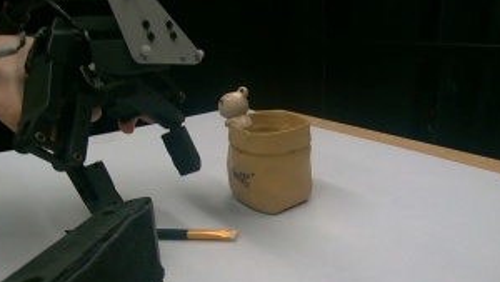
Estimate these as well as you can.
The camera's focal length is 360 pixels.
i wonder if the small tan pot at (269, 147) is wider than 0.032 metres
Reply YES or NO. YES
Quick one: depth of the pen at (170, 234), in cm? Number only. 29.2
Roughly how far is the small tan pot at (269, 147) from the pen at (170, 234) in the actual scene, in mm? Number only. 106
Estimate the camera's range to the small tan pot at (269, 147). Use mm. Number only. 301
